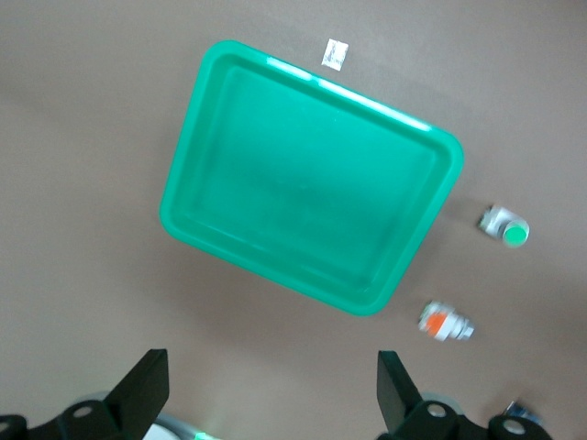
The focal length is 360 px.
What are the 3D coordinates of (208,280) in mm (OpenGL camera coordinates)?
(-135, -88, -547)

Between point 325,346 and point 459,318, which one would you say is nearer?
point 459,318

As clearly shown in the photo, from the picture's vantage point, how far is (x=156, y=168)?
0.496 m

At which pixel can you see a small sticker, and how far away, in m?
(336,54), 0.420 m

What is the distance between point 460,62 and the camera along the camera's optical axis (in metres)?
0.407

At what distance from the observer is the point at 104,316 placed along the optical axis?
595 mm

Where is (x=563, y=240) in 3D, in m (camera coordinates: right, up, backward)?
(0.348, -0.022, -0.459)

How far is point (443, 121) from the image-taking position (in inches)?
16.91

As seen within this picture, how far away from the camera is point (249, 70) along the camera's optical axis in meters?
0.438

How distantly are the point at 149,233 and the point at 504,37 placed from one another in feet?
1.719

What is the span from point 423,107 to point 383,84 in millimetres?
55

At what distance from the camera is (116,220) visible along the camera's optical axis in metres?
0.531

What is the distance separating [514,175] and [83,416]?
48.9 centimetres

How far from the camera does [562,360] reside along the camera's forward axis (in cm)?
51.8

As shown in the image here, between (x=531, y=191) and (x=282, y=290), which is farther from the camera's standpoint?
(x=282, y=290)

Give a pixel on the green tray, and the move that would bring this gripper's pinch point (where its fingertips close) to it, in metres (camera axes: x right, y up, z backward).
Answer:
[307,215], offset (0.026, 0.073, -0.328)

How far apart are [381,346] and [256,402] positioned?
0.244 meters

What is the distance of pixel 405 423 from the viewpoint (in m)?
0.100

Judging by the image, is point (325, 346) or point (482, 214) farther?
point (325, 346)
